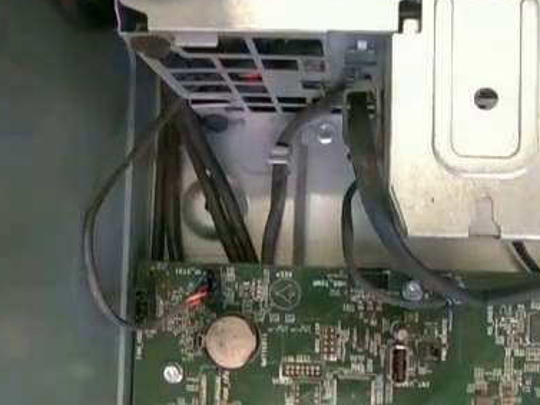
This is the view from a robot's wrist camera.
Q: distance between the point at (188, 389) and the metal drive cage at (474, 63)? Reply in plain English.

About 162 mm.

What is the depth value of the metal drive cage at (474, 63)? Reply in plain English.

The depth is 143 mm.

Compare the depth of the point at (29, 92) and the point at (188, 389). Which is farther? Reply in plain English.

Probably the point at (188, 389).

